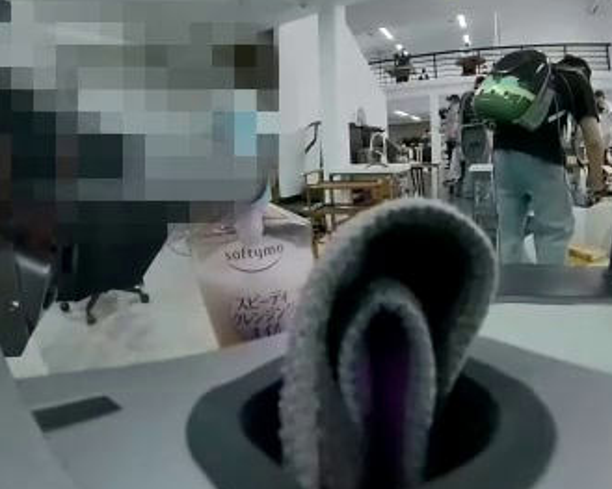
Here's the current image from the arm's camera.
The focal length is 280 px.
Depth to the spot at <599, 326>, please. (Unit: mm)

Its depth is about 194 mm.

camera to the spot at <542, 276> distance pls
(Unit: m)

I'd estimate 0.297 m.

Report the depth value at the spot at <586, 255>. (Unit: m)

1.175 m, roughly.

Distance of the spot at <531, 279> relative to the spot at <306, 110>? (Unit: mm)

Around 3885 mm, point to point.

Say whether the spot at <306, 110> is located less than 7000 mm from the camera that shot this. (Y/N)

Y.

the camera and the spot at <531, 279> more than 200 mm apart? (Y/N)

Y.

